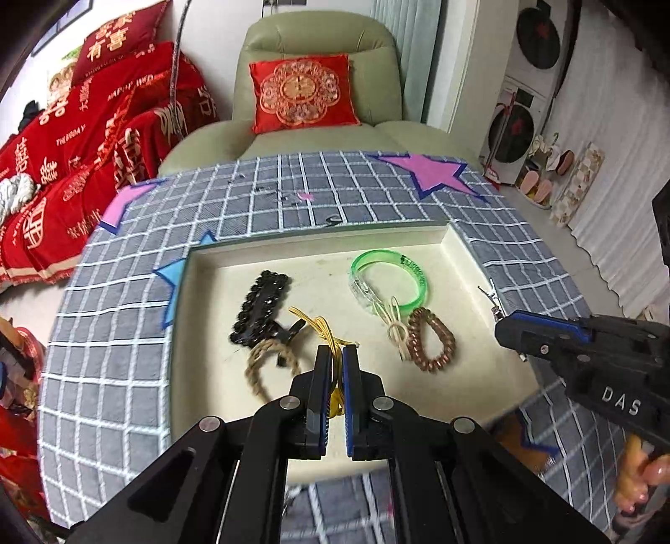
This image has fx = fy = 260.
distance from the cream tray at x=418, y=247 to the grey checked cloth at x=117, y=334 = 0.359 m
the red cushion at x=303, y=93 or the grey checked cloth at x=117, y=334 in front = the grey checked cloth
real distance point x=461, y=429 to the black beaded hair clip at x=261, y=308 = 0.189 m
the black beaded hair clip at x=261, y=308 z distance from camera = 0.219 m
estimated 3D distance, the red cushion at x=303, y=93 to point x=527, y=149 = 1.796 m
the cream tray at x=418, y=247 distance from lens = 0.299 m
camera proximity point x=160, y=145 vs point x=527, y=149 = point x=160, y=145
